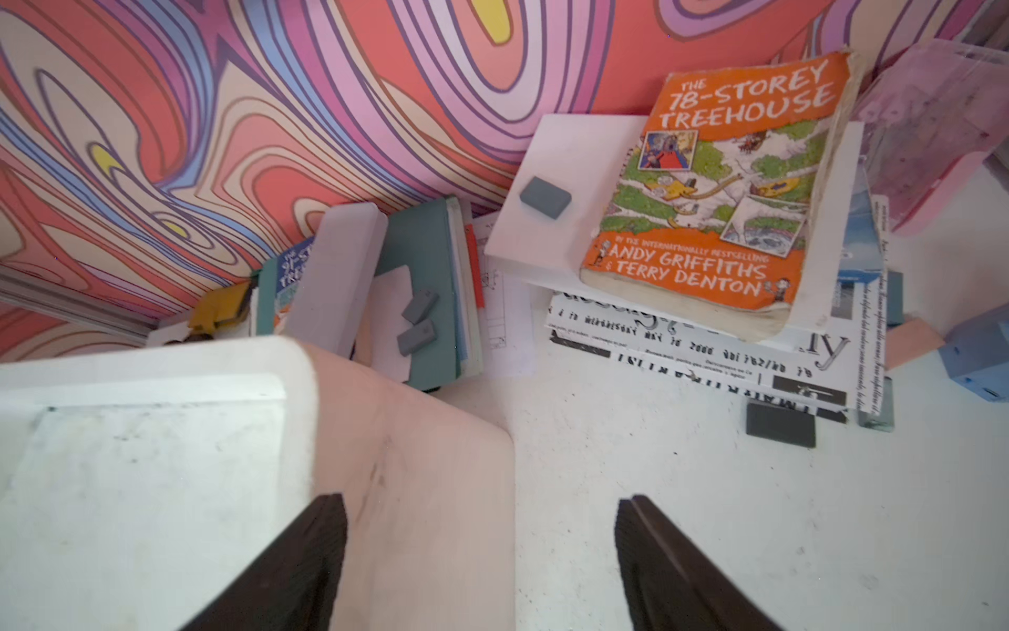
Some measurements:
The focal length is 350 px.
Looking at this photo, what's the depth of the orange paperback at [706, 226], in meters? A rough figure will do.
0.25 meters
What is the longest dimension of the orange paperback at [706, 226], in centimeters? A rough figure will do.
20 centimeters
